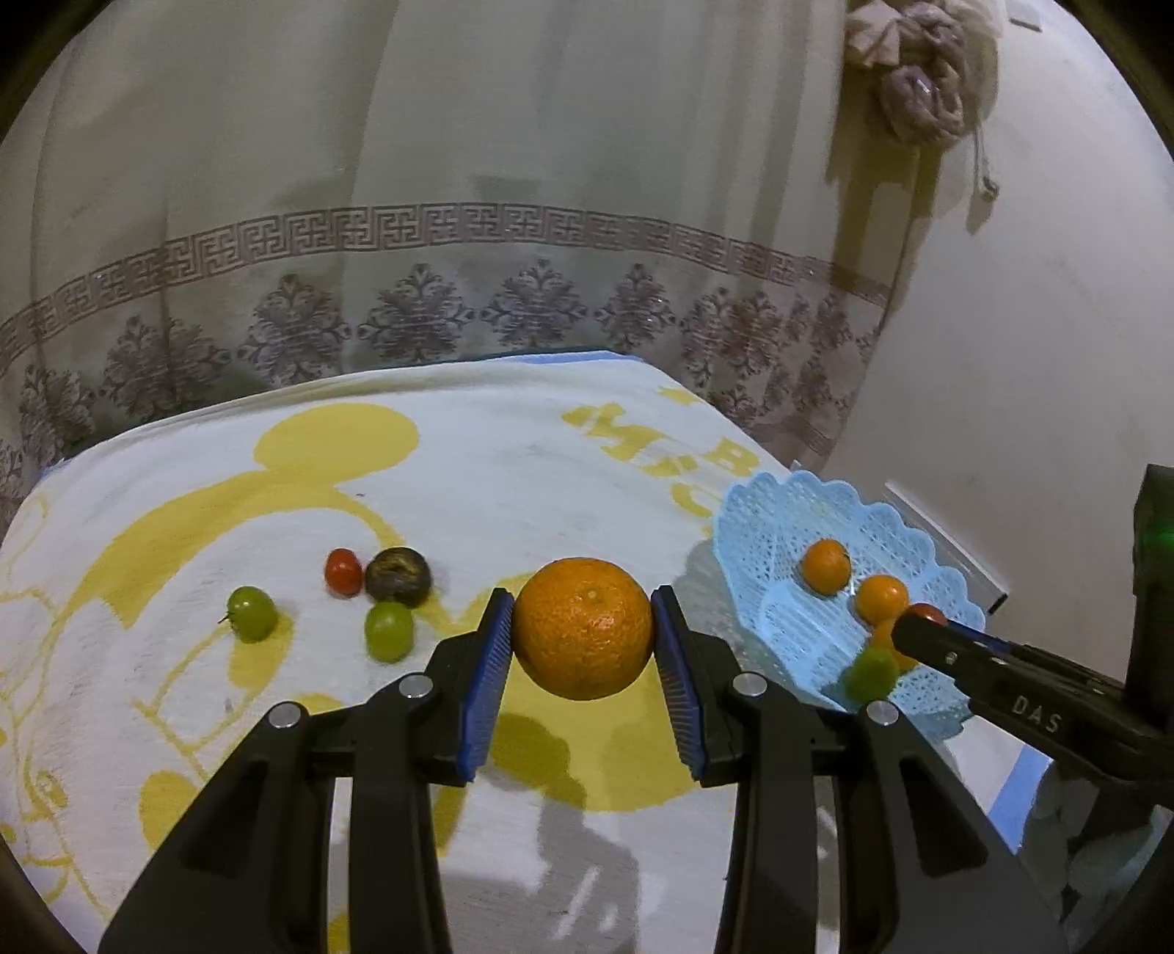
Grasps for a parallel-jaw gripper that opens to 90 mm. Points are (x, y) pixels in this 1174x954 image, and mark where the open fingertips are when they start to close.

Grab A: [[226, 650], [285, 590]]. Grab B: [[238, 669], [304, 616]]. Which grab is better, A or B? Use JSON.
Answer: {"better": "A", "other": "slips"}

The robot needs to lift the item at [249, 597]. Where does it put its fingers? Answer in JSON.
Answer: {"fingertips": [[224, 644], [288, 596]]}

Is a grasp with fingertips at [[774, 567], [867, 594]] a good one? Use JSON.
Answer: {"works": false, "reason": "blocked"}

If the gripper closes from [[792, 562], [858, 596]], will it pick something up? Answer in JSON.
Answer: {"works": false, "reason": "blocked"}

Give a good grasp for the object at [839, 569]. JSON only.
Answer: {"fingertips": [[801, 549], [832, 602]]}

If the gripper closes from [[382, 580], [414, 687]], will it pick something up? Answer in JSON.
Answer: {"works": false, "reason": "blocked"}

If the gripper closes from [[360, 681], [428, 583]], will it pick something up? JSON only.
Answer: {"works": false, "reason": "blocked"}

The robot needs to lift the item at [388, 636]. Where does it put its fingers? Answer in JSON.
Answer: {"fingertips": [[350, 651], [434, 624]]}

